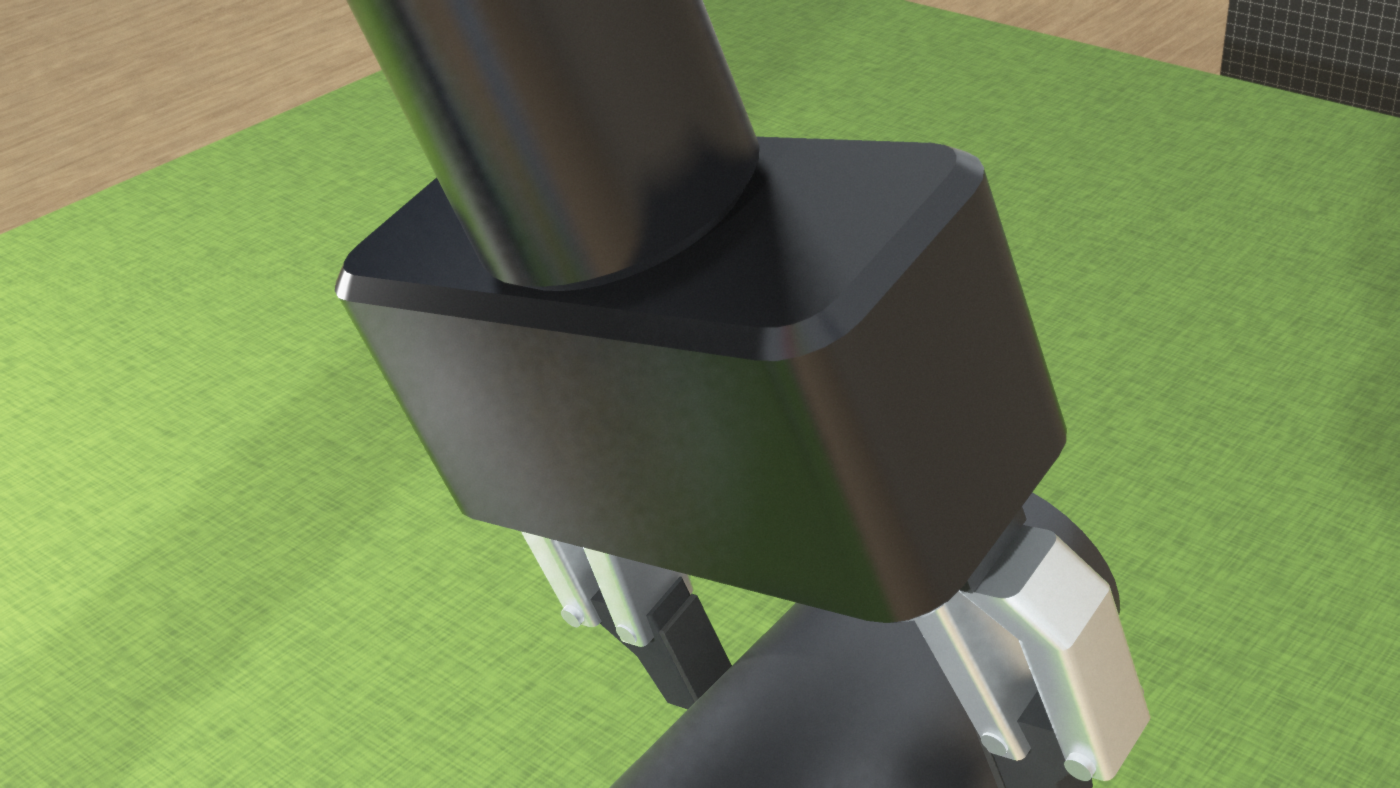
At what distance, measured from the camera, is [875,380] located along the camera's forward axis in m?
0.227

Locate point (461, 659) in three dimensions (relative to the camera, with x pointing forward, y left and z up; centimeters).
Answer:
(88.9, 11.8, -13.1)

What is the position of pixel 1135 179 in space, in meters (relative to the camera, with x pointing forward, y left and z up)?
(1.306, -0.316, 0.156)

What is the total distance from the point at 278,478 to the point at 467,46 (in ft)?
2.735

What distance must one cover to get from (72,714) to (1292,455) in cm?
66.1

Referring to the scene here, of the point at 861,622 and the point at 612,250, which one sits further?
the point at 861,622

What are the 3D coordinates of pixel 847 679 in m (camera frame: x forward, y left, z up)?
(0.304, -0.025, -0.048)

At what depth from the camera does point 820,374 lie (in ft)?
0.734

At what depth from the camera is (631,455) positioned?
0.259 meters

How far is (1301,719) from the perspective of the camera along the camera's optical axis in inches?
32.75

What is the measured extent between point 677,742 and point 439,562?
0.667m

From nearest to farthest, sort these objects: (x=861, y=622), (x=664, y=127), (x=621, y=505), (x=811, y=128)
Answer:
1. (x=664, y=127)
2. (x=621, y=505)
3. (x=861, y=622)
4. (x=811, y=128)

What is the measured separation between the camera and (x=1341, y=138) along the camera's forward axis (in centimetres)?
135.1

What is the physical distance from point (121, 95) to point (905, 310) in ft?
11.707

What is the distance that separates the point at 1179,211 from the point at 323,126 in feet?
2.191

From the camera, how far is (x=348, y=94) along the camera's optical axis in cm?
149.3

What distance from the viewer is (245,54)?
3.710m

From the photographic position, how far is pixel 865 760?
29.3 centimetres

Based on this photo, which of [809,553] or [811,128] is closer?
[809,553]

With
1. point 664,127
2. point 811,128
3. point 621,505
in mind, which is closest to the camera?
point 664,127

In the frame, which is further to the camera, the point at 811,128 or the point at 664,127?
the point at 811,128

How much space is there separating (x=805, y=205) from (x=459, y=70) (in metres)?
0.051

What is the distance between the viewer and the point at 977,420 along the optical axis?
245 mm
